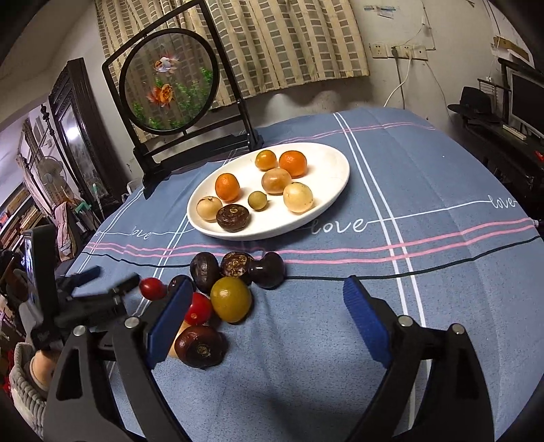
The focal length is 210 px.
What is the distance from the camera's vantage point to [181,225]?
346 millimetres

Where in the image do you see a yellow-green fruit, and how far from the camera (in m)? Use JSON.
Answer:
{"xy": [231, 299], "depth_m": 0.167}

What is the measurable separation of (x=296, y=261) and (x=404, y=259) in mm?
110

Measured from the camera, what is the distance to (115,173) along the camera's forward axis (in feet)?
4.29

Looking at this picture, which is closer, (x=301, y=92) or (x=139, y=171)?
(x=301, y=92)

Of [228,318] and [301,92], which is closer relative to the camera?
[228,318]

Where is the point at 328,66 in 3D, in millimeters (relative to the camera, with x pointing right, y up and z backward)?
(254, 666, -691)

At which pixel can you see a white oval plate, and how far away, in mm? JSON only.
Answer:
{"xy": [326, 170], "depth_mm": 312}

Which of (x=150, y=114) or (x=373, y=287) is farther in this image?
(x=150, y=114)

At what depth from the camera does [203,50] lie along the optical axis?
34.5 cm

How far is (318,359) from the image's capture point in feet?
0.42

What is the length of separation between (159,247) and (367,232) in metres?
0.31

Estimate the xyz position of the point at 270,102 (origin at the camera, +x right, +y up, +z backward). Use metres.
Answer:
(0.006, 0.635, -0.985)

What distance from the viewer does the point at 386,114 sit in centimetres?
43.5

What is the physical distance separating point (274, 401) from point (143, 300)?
0.21m

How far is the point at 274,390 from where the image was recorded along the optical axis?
4.63 inches

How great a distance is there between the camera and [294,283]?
194 millimetres

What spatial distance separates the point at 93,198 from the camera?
1366 millimetres

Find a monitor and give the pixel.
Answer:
(524, 102)

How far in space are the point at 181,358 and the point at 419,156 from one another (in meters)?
0.41

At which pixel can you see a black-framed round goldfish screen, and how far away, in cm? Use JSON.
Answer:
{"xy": [170, 78], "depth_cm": 38.7}
